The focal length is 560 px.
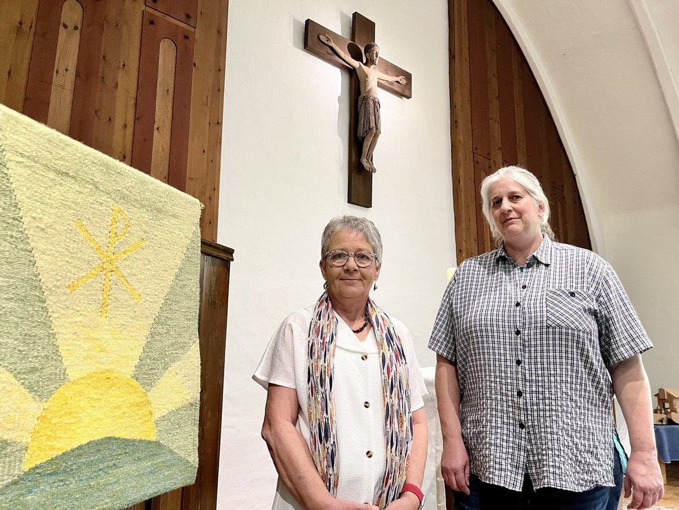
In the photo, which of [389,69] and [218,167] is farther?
[389,69]

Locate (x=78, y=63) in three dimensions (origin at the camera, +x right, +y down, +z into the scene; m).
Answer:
(-1.21, -0.88, 2.59)

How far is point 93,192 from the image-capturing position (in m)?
0.85

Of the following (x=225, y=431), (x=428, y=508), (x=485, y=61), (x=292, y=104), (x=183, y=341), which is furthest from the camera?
(x=485, y=61)

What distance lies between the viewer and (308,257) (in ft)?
11.0

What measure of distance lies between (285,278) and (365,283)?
5.70 feet

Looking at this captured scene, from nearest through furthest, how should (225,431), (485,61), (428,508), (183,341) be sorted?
(183,341) → (428,508) → (225,431) → (485,61)

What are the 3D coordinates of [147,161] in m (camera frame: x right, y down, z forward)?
(-0.94, -0.46, 2.75)

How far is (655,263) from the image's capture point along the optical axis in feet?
18.3

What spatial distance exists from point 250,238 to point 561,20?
4040mm

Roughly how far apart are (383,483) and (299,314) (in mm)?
459

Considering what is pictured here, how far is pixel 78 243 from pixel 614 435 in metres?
1.43

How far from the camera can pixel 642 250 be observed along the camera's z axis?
5666 mm

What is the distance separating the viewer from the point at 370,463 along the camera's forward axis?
133 centimetres

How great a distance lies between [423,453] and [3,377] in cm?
107

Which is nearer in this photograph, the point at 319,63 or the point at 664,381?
the point at 319,63

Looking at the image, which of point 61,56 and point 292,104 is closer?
point 61,56

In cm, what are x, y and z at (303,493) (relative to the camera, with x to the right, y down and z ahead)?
(-8, 54, 127)

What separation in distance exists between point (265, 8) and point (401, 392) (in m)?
2.76

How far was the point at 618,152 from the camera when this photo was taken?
5.65m

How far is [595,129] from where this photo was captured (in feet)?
18.7

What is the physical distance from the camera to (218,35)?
3.14 meters

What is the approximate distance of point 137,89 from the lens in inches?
110
